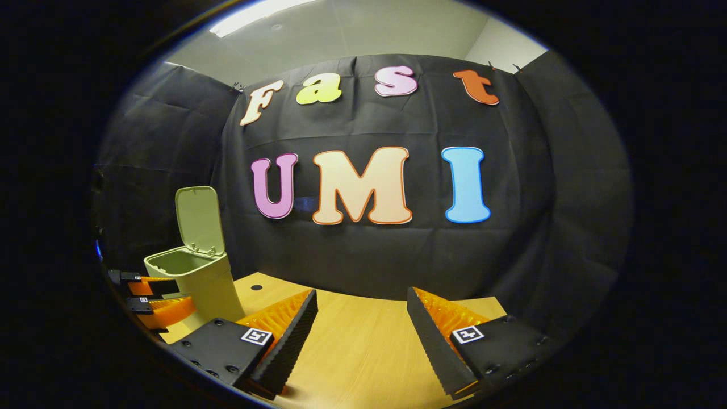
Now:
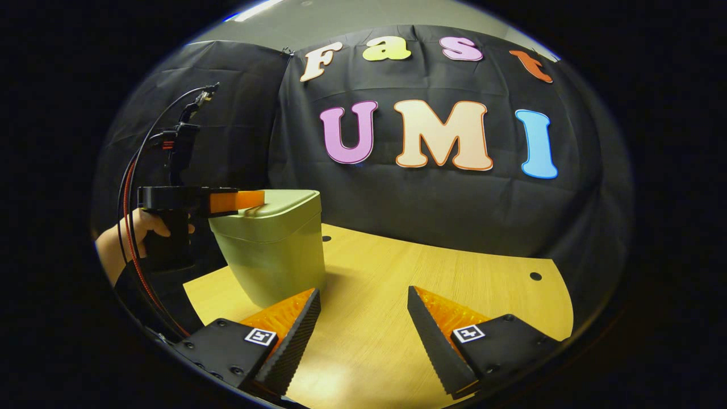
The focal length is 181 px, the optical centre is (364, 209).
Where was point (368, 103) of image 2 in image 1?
[290, 156]
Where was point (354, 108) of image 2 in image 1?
[278, 160]
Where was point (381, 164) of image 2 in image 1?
[302, 220]
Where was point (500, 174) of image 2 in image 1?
[421, 225]
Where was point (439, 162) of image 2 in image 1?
[355, 219]
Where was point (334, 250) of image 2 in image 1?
[263, 302]
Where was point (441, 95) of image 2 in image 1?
[362, 142]
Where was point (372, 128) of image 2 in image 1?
[293, 183]
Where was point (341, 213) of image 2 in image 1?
[271, 266]
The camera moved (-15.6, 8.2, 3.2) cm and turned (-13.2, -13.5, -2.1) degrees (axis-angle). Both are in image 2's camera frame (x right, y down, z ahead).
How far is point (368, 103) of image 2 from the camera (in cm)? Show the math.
In image 1: (290, 156)
Lens distortion: too large to triangulate
Depth ≈ 64.7 cm
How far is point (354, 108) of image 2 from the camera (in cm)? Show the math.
In image 1: (278, 160)
Lens distortion: too large to triangulate
Depth ≈ 68.3 cm
